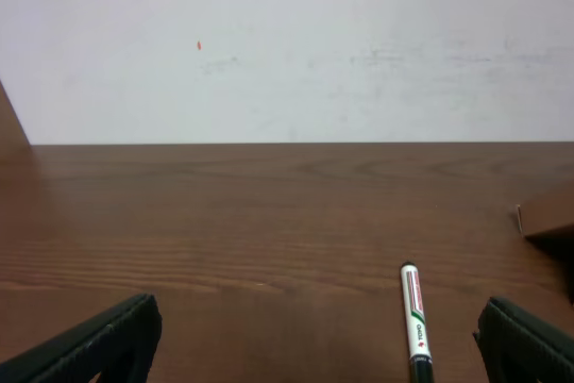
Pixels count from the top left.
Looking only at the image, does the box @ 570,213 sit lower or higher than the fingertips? higher
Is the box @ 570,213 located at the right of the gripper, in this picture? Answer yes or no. yes
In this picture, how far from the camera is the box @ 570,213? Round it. 30 cm
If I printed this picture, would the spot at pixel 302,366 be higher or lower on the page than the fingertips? lower
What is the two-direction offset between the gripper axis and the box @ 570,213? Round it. right: 23 cm / down: 8 cm
